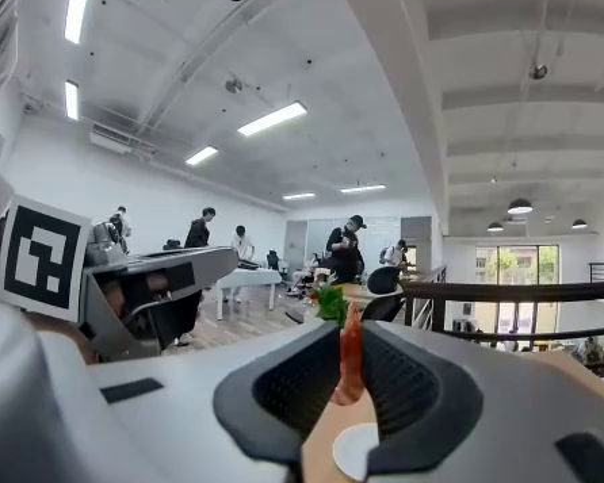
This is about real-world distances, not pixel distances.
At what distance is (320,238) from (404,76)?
229.96 inches

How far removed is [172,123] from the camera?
4.184 m

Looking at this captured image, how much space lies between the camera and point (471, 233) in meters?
5.659

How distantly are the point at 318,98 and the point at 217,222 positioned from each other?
468.3 centimetres

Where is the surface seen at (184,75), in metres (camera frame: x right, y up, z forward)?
(-1.976, 2.489, 2.522)

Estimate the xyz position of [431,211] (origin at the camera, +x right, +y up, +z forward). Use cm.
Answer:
(362.6, 81.2, 498.4)

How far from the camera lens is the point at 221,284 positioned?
3.298 m

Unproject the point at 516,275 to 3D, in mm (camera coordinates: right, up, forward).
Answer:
(7277, -1410, 4690)

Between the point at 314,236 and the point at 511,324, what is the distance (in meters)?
8.367

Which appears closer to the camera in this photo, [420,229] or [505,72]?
[505,72]

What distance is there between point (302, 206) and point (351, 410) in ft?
23.280

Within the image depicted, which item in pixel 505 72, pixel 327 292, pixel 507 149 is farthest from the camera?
pixel 507 149

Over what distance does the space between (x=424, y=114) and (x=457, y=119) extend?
9.336 feet

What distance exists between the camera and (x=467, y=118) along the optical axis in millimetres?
2537

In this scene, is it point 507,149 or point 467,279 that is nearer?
point 507,149

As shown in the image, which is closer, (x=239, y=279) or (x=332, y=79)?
(x=332, y=79)

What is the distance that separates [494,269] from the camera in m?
5.266

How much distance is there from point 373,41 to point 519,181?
6.020m

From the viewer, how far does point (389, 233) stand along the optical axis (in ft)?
18.908

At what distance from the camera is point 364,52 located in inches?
76.56

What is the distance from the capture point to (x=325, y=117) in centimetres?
352.9

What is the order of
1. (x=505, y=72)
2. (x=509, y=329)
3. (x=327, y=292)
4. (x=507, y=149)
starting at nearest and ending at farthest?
(x=327, y=292) < (x=505, y=72) < (x=507, y=149) < (x=509, y=329)

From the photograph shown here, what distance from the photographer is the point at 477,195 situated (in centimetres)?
495.7
